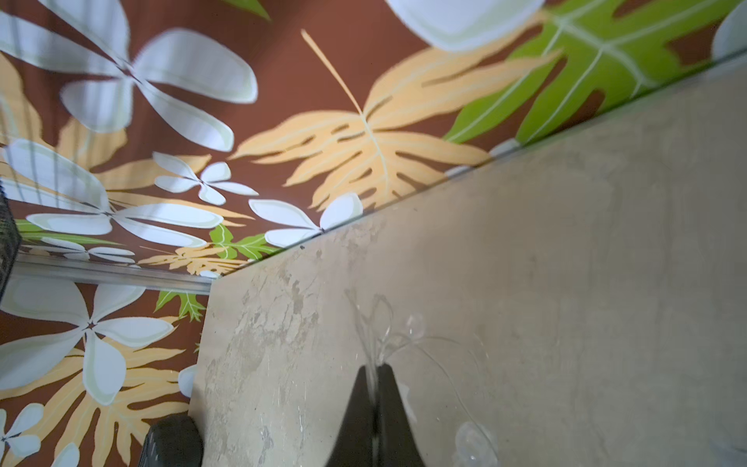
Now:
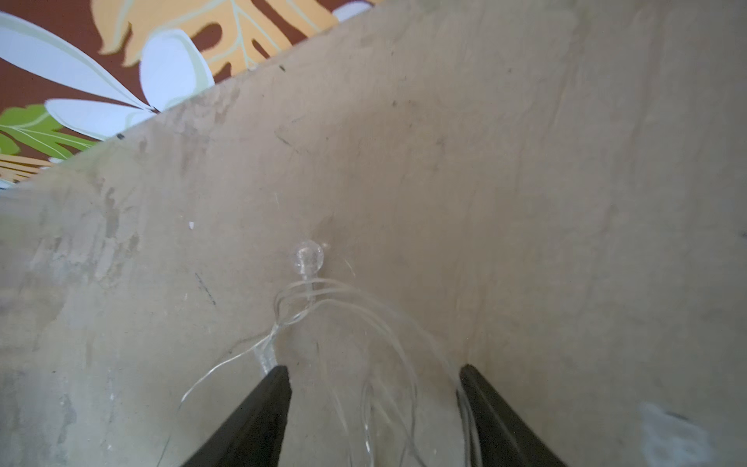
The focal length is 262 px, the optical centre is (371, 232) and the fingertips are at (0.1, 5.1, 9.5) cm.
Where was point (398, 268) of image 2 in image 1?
[514, 341]
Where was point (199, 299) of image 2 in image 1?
[367, 359]
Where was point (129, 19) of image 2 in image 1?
[330, 192]
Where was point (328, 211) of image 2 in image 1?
[458, 301]
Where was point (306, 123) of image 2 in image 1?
[436, 244]
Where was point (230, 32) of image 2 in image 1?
[381, 189]
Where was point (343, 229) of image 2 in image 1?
[471, 313]
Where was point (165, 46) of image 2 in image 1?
[343, 200]
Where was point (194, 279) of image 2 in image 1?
[361, 344]
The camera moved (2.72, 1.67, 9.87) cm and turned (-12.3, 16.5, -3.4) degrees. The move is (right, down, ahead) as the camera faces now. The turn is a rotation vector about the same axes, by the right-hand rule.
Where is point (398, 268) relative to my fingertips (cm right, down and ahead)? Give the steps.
In image 1: (514, 341)
Lens distortion: small
Corrected for the turn = (514, 341) rotated by (12.3, -16.5, 3.4) degrees = (418, 277)
Disparity in x = 418 - 398 = 20 px
Pixels from centre = 418 - 371 = 47 px
Depth = (focal length * move right - pixels from centre * move ahead) / disparity = (262 * 2.72 - 47 * 9.87) / 20 = (712.64 - 463.89) / 20 = 248.75 / 20 = 12.4 cm
Right of the camera = (x - centre x) * depth / focal length = (398 - 371) * 12.4 / 262 = 1.3 cm
Down from the camera = (y - centre y) * depth / focal length = (268 - 232) * 12.4 / 262 = 1.7 cm
Offset = (right, down, depth) - fingertips = (1.3, 1.7, 12.4) - (0.1, 5.1, 9.5) = (1.2, -3.4, 2.9) cm
Would the fingertips close on that exact spot? no
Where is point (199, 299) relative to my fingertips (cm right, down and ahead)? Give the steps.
In image 1: (367, 359)
Lens distortion: small
Corrected for the turn = (367, 359) rotated by (12.3, -16.5, 3.4) degrees = (286, 297)
Disparity in x = 286 - 199 = 87 px
Pixels from centre = 286 - 371 = -85 px
Depth = (focal length * move right - pixels from centre * move ahead) / disparity = (262 * 2.72 - (-85) * 9.87) / 87 = (712.64 - (-838.95)) / 87 = 1551.59 / 87 = 17.8 cm
Right of the camera ~ -11.7 cm
Down from the camera ~ 4.2 cm
Offset = (right, down, depth) - fingertips = (-11.7, 4.2, 17.8) - (0.1, 5.1, 9.5) = (-11.8, -0.9, 8.3) cm
Would the fingertips close on that exact spot? no
